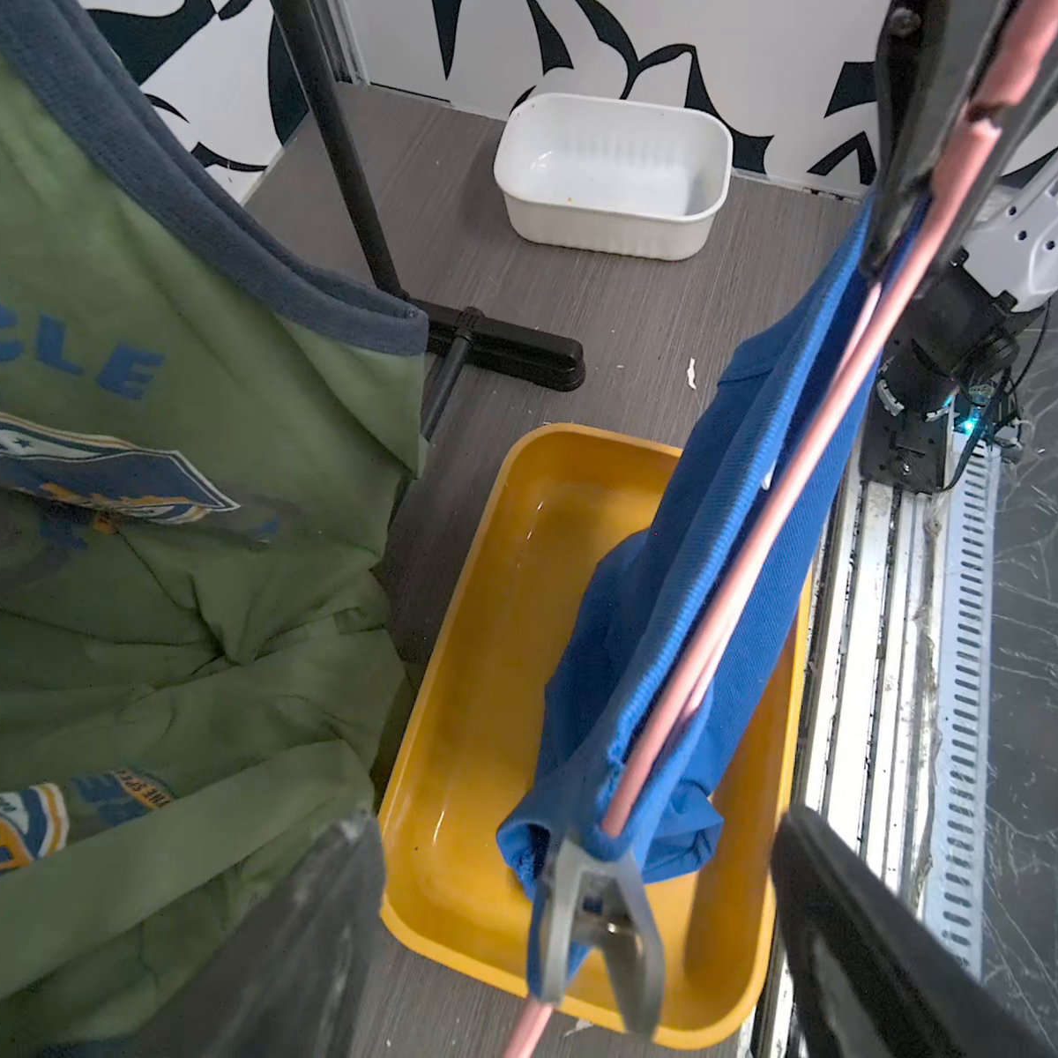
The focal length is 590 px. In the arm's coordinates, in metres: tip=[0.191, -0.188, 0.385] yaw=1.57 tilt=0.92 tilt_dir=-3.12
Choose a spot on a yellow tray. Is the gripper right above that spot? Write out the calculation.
Yellow tray: pixel (583, 479)
Where the gripper would land: (586, 822)
Error right in the picture ≈ 0.002 m
Error up in the picture ≈ 0.256 m
Picture right, in the arm's axes = (cos(yaw), sin(yaw)) = (cos(1.57), sin(1.57)) = (0.001, 1.000)
Picture up, in the arm's axes = (-sin(yaw), cos(yaw)) = (-1.000, 0.001)
Move = error right × picture right + error up × picture up = 0.002 × (0.001, 1.000) + 0.256 × (-1.000, 0.001) = (-0.256, 0.002) m
Target = tip + move = (0.191, -0.188) + (-0.256, 0.002) = (-0.065, -0.186) m
Length of the move = √((-0.256)² + 0.002²) = 0.256 m
Lined up (within 0.02 m)? 0.256 ≥ 0.02, so no
